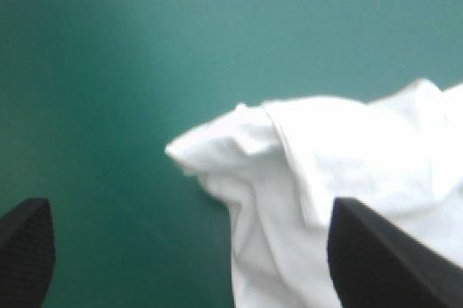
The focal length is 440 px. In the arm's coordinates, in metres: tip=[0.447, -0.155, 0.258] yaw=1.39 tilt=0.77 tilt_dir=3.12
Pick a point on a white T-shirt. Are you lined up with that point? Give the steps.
White T-shirt: pixel (285, 200)
Going straight down, the gripper lands at: (238, 267)
Error right in the image ≈ 0.034 m
Error up in the image ≈ 0.039 m
Image right, in the arm's axes = (cos(yaw), sin(yaw)) = (cos(1.39), sin(1.39)) = (0.180, 0.984)
Image up, in the arm's axes = (-sin(yaw), cos(yaw)) = (-0.984, 0.180)
Move = error right × image right + error up × image up = 0.034 × (0.180, 0.984) + 0.039 × (-0.984, 0.180) = (-0.032, 0.040) m
Goal = tip + move = (0.447, -0.155) + (-0.032, 0.040) = (0.415, -0.115) m
Distance to move = √((-0.032)² + 0.040²) = 0.051 m
Lined up (within 0.02 m)? 0.051 ≥ 0.02, so no
